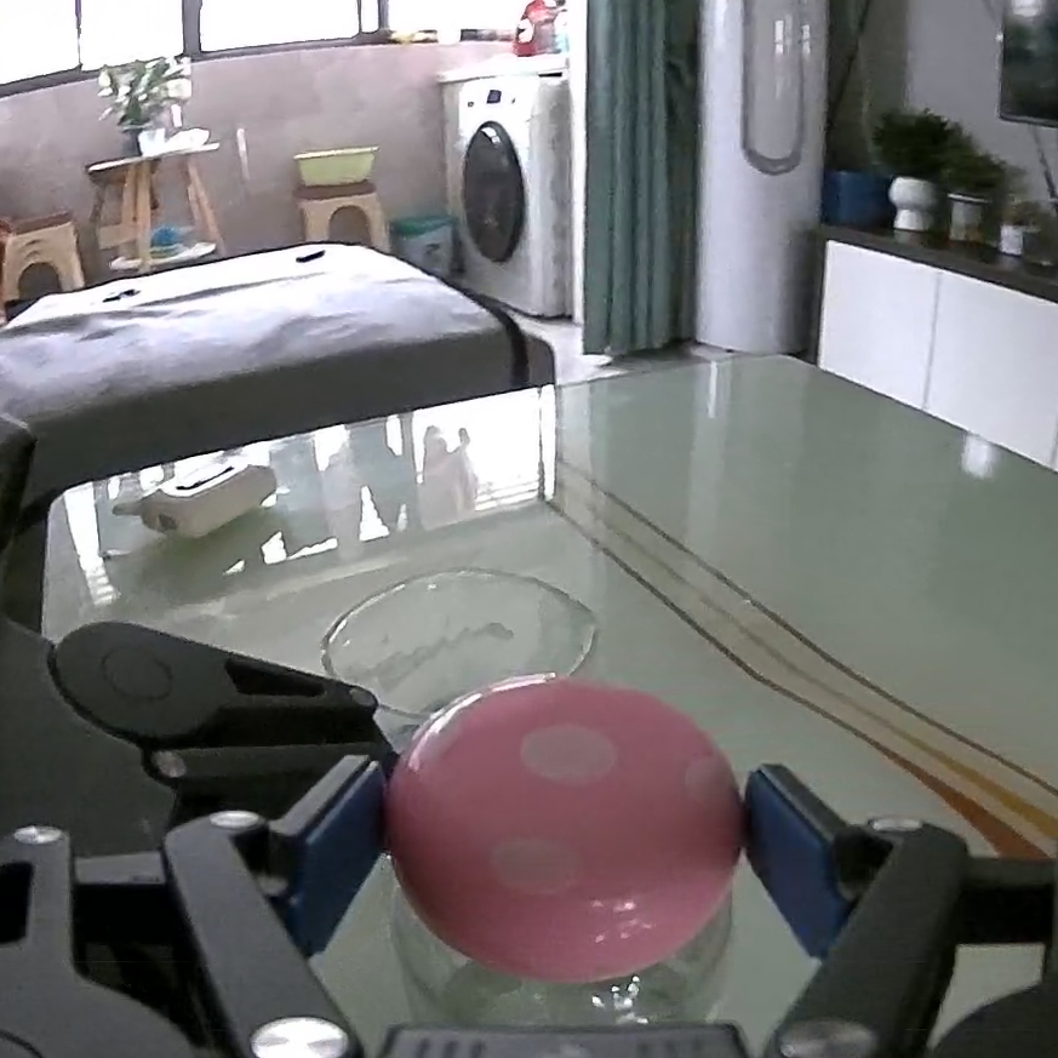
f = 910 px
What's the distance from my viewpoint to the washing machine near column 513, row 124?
Around 2.61 m.
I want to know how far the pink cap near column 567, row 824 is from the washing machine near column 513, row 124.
Estimated: 2.91 m.
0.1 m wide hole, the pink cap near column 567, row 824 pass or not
Yep.
